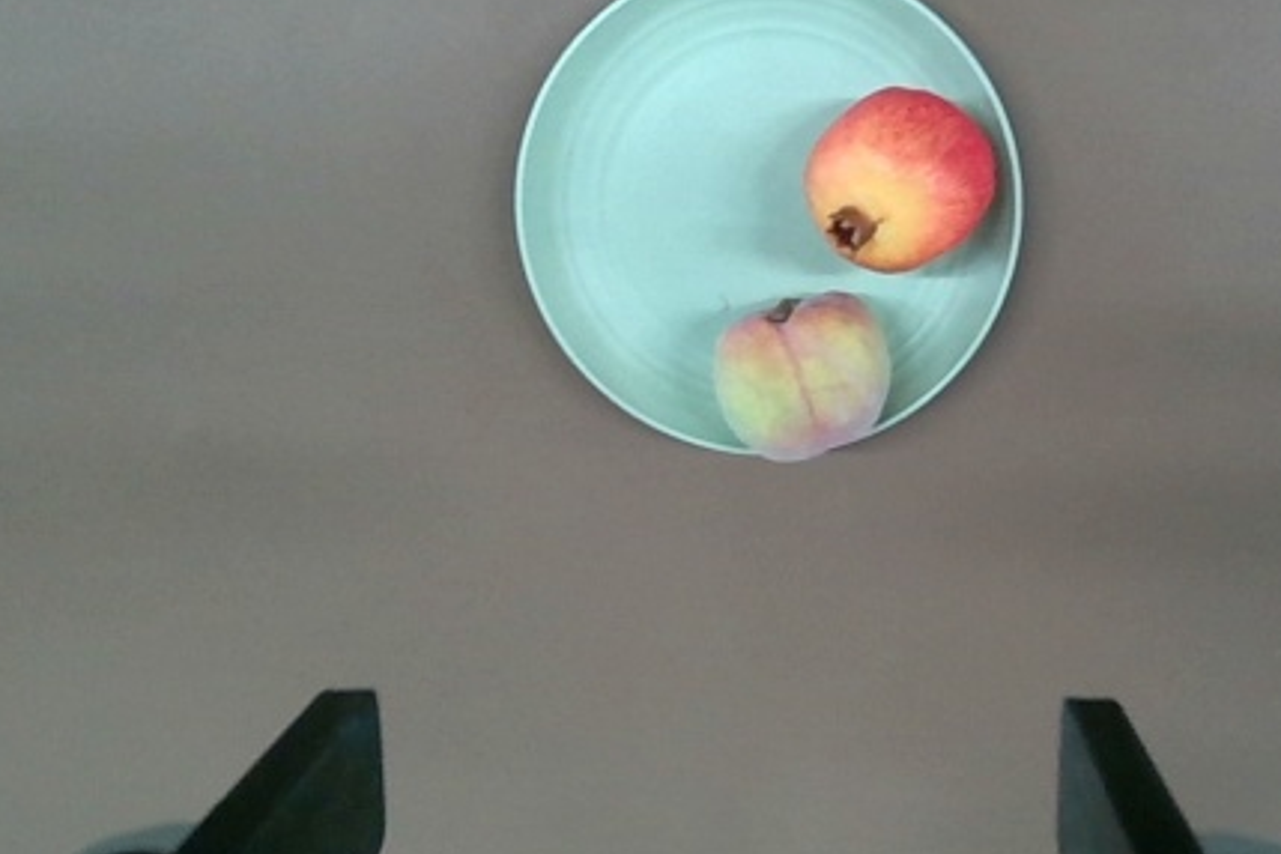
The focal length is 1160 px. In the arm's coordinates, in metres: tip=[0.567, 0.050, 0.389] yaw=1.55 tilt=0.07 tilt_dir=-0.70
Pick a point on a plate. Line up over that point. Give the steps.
Plate: pixel (664, 225)
Spot straight below the gripper: (809, 309)
Offset right in the picture ≈ -0.070 m
Offset up in the picture ≈ 0.032 m
Picture right, in the arm's axes = (cos(yaw), sin(yaw)) = (cos(1.55), sin(1.55)) = (0.021, 1.000)
Picture up, in the arm's axes = (-sin(yaw), cos(yaw)) = (-1.000, 0.021)
Move = offset right · picture right + offset up · picture up = -0.070 · (0.021, 1.000) + 0.032 · (-1.000, 0.021) = (-0.033, -0.069) m
Goal = tip + move = (0.567, 0.050) + (-0.033, -0.069) = (0.534, -0.019) m
Length of the move = √((-0.033)² + (-0.069)²) = 0.076 m
Lined up to begin with (within 0.02 m)? 0.076 ≥ 0.02, so no
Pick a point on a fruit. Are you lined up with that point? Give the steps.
Fruit: pixel (804, 371)
Spot straight below the gripper: (809, 309)
Offset right in the picture ≈ -0.002 m
Offset up in the picture ≈ -0.023 m
Picture right, in the arm's axes = (cos(yaw), sin(yaw)) = (cos(1.55), sin(1.55)) = (0.021, 1.000)
Picture up, in the arm's axes = (-sin(yaw), cos(yaw)) = (-1.000, 0.021)
Move = offset right · picture right + offset up · picture up = -0.002 · (0.021, 1.000) + (-0.023) · (-1.000, 0.021) = (0.023, -0.002) m
Goal = tip + move = (0.567, 0.050) + (0.023, -0.002) = (0.590, 0.048) m
Length of the move = √(0.023² + (-0.002)²) = 0.023 m
Lined up (within 0.02 m)? 0.023 ≥ 0.02, so no
